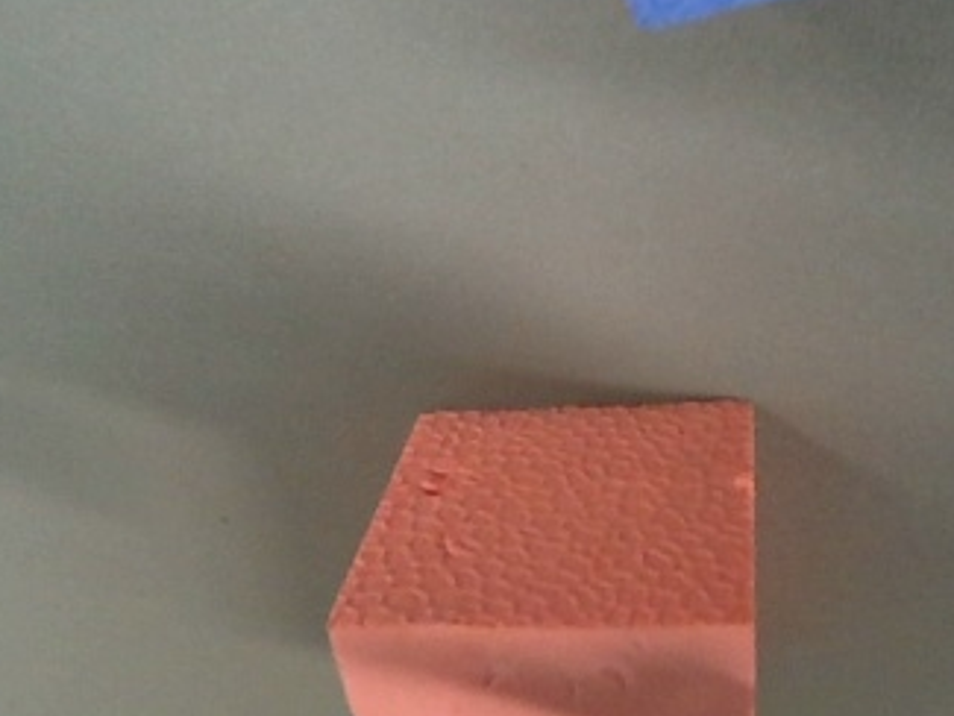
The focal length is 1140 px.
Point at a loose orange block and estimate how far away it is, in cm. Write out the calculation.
Position in the image: (565, 649)
Edges: (336, 661), (755, 658)
Size in the image = √((755 - 336)² + (661 - 658)²) = 419 px
Actual size ≈ 5.9 cm
Depth = focal length · actual size / size in the image = 1140 · 5.9 / 419 = 16.1 cm
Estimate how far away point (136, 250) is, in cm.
19.5
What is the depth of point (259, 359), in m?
0.205
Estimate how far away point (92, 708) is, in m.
0.256
